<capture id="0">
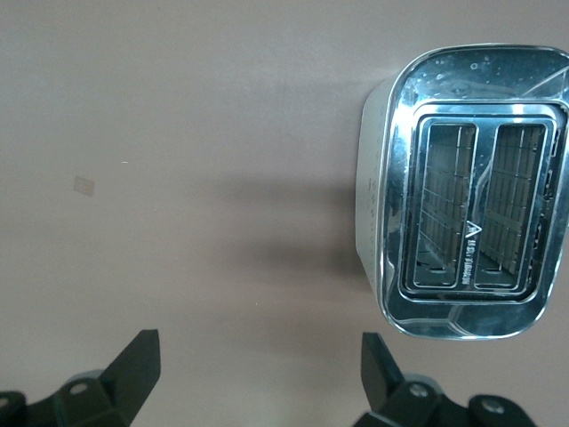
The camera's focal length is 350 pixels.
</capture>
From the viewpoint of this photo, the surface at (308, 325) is 519 mm away.
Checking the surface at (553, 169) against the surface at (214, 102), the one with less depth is the surface at (553, 169).
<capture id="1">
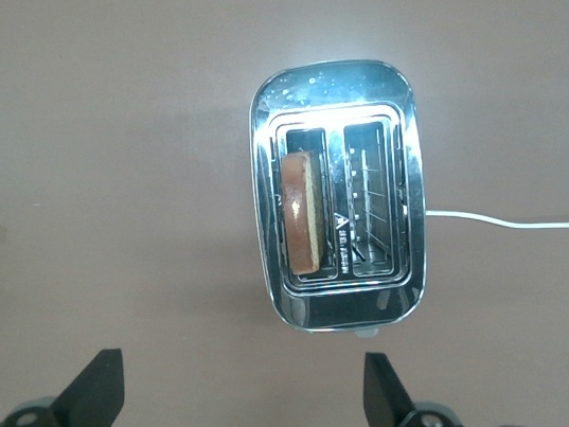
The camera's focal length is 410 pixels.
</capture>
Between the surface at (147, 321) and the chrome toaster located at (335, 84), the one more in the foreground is the chrome toaster located at (335, 84).
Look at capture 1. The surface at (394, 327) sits 578 mm from the camera.
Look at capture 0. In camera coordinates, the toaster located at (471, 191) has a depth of 281 mm.
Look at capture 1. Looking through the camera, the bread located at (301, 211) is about 327 mm away.
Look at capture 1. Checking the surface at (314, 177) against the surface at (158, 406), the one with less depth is the surface at (314, 177).
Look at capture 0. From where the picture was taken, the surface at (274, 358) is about 537 mm away.
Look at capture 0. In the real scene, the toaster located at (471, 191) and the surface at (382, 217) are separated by 74 mm, point to point.
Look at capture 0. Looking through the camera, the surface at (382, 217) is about 295 mm away.
